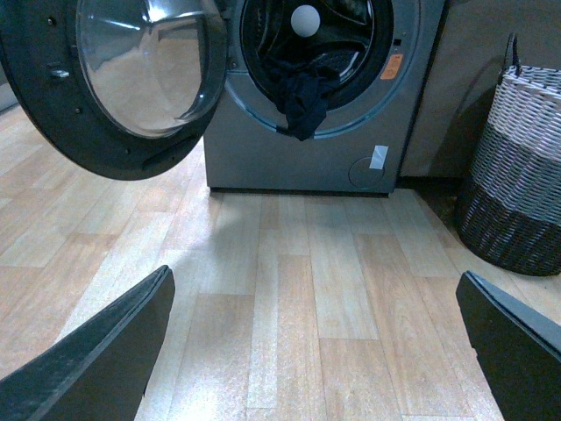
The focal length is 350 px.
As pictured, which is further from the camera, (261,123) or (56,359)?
(261,123)

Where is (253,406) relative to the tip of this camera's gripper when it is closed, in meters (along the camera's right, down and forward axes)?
(-0.057, 0.314, 0.504)

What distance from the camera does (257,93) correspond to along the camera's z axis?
0.977 m

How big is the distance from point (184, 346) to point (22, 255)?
518 millimetres

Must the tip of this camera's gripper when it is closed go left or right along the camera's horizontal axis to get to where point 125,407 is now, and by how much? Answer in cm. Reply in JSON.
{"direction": "left", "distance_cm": 4.6}

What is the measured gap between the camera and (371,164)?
3.682 ft

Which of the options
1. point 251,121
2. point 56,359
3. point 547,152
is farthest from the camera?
point 251,121

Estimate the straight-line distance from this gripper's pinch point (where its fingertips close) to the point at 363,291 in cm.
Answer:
79.4

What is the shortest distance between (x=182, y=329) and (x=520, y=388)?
0.727 meters

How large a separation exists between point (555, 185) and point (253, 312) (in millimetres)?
757

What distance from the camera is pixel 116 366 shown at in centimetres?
7.3

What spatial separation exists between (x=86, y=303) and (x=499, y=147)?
106.6cm

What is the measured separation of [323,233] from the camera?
3.425 ft

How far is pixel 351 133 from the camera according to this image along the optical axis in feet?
3.462

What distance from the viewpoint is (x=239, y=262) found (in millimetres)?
909

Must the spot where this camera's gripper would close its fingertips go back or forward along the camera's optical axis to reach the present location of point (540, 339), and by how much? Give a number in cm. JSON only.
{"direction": "back", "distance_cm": 2.8}

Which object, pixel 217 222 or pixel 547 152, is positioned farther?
pixel 217 222

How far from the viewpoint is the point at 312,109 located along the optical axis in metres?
0.983

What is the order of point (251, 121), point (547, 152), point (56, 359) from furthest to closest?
point (251, 121)
point (547, 152)
point (56, 359)

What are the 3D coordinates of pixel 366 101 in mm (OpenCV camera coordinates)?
(247, -326, 995)

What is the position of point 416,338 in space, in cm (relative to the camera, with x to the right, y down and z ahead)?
(29.3, 26.2, 74.6)

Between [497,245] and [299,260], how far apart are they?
0.543 meters

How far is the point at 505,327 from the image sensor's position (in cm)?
8.3

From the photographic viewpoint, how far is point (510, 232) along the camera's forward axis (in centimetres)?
91.2

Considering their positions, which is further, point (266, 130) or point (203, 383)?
point (266, 130)

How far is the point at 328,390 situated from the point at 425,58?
2.796 feet

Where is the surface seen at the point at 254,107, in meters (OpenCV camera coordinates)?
(-0.074, -0.310, 1.001)
